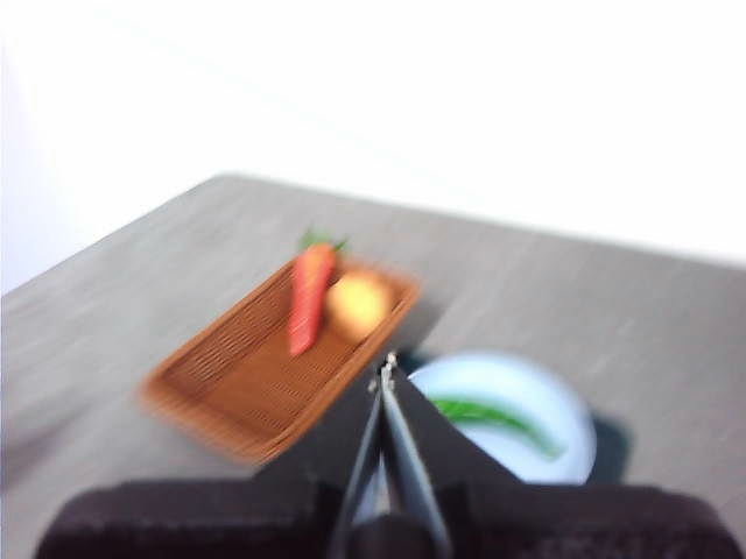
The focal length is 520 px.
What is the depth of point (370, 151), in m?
0.888
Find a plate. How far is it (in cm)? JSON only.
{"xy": [501, 381], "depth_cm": 55.4}
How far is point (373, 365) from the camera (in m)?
0.607
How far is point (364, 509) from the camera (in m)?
0.100
